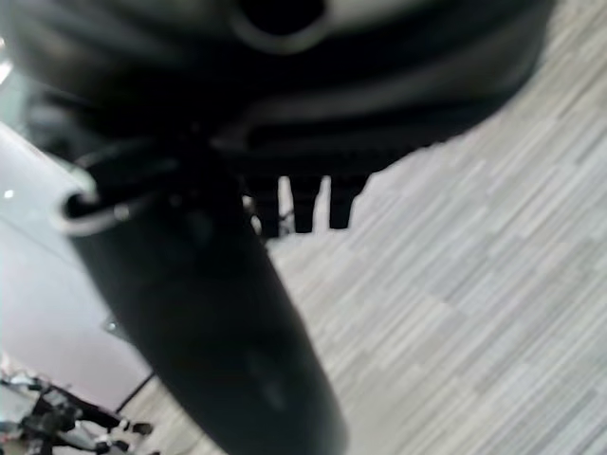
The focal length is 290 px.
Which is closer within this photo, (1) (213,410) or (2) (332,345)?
(1) (213,410)

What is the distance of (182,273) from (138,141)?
0.115 feet

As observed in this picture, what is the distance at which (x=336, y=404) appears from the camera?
116 millimetres

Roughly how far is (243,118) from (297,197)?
5.2cm

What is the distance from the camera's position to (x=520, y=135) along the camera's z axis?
128.0 centimetres

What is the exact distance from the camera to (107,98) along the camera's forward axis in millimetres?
57

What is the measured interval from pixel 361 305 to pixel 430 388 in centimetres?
50.7

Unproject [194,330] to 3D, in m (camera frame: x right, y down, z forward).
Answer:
(-0.032, 0.027, 0.084)

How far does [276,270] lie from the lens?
9.8 centimetres

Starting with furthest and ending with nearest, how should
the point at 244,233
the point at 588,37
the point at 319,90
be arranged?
the point at 588,37 → the point at 244,233 → the point at 319,90

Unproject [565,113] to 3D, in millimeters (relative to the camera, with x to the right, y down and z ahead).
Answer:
(1064, -504, 1151)

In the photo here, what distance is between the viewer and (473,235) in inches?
43.41

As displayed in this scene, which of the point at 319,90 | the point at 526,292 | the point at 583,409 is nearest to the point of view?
the point at 319,90

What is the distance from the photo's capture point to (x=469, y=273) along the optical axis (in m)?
1.01

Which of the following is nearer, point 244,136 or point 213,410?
point 244,136

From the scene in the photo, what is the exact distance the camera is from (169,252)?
0.08 meters

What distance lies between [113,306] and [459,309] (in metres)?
1.06

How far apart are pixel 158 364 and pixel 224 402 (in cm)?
2.4

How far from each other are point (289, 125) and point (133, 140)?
1.44 inches

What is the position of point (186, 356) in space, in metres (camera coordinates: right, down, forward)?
(-0.035, 0.036, 0.086)

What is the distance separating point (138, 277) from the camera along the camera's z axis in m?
0.08

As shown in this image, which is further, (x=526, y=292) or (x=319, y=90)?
(x=526, y=292)

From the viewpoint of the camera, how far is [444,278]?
1.08m
